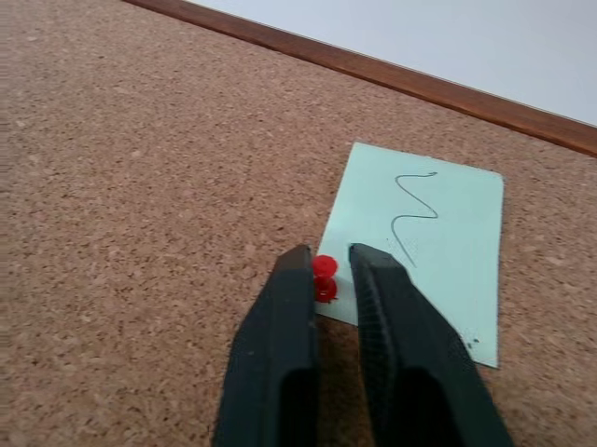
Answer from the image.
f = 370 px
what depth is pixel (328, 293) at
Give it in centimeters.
Approx. 9.8 cm
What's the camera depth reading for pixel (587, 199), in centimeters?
Approx. 12.6 cm
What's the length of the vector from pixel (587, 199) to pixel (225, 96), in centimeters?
Approx. 14.4 cm
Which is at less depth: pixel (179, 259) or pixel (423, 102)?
Pixel (179, 259)
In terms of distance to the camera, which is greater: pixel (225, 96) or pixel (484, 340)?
Pixel (225, 96)
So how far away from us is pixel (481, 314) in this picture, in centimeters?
Approx. 9.6 cm
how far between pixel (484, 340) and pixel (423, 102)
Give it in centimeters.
Approx. 10.9 cm
